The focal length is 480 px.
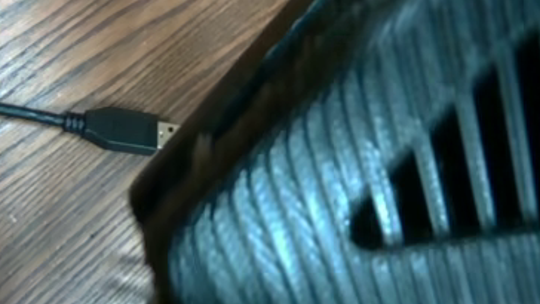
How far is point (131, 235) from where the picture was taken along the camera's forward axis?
19.4 centimetres

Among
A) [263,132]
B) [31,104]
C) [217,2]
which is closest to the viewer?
[263,132]

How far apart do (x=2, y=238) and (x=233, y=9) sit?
137mm

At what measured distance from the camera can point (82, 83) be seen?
184 millimetres

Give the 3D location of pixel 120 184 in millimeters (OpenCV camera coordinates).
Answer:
(-61, 13, 192)

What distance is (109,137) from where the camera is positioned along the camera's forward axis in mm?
187

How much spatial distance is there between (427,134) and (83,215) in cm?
16.8

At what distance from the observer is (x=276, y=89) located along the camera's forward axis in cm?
4.1

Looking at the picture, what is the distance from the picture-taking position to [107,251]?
0.19 meters

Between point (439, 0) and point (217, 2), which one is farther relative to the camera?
point (217, 2)

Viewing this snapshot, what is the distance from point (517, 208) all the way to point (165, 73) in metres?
0.17

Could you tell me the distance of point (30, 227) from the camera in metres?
0.17

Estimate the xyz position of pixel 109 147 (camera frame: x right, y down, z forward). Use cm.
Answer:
(-6.4, -0.2, 18.9)

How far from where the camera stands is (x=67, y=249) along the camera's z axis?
0.18m

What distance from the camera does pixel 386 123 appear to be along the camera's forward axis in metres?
0.04

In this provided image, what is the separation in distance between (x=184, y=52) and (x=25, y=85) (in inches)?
2.61

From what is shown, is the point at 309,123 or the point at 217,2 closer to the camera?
the point at 309,123

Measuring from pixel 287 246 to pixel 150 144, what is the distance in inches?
6.46

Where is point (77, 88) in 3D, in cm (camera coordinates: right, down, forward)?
(-7.4, -2.5, 18.3)

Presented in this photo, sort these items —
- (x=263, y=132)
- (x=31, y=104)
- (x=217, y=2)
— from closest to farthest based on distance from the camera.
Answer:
(x=263, y=132)
(x=31, y=104)
(x=217, y=2)

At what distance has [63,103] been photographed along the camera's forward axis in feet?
0.59
